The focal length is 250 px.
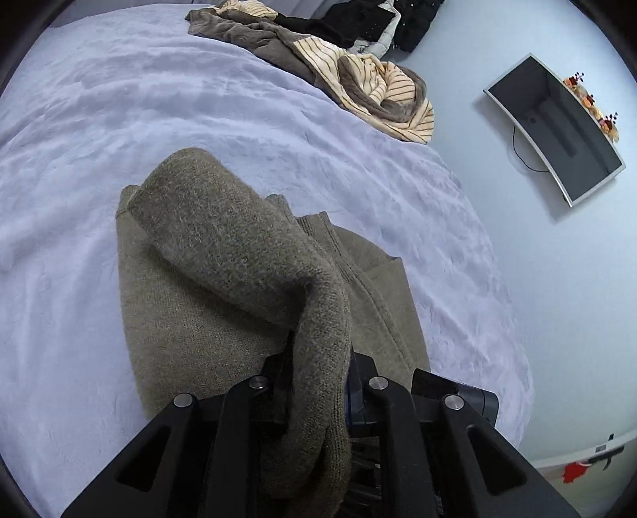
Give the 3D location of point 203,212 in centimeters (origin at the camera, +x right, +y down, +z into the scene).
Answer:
(-5.1, -2.6, 9.6)

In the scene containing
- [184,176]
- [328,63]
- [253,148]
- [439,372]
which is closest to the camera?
[184,176]

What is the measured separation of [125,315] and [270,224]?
0.123m

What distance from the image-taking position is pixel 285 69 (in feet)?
1.191

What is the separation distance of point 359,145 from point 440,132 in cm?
114.3

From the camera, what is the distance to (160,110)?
0.658 ft

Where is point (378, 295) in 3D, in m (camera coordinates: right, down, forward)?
(0.057, 0.023, 0.239)

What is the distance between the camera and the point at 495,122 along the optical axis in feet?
2.829

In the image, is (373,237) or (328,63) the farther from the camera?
(328,63)

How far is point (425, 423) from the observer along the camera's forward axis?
0.202 feet

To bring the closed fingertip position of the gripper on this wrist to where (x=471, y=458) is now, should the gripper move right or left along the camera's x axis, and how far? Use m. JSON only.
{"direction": "right", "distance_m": 0.039}

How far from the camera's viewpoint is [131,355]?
119mm

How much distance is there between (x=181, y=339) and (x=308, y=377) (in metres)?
0.104

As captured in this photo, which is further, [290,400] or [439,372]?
[439,372]

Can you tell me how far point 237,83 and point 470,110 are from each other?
4.272ft

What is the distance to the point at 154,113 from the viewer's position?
0.197 meters

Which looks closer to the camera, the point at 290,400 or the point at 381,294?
the point at 290,400

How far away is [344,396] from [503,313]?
483 mm

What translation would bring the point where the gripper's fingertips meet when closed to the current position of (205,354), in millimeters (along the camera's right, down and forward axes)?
(-73, 18, 8)

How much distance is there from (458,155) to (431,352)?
1235 millimetres

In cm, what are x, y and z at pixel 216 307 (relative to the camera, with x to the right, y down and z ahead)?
(-6.9, 2.3, 15.2)

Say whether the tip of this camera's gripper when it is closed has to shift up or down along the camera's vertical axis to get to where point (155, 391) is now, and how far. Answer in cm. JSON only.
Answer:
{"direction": "down", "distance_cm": 3.8}

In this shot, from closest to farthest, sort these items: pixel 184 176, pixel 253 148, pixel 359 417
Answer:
pixel 359 417 → pixel 184 176 → pixel 253 148

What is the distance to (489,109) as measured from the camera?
864mm

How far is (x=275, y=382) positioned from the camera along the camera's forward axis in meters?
0.079

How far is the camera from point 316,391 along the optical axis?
0.234 feet

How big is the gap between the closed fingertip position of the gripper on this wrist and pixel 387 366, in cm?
12.0
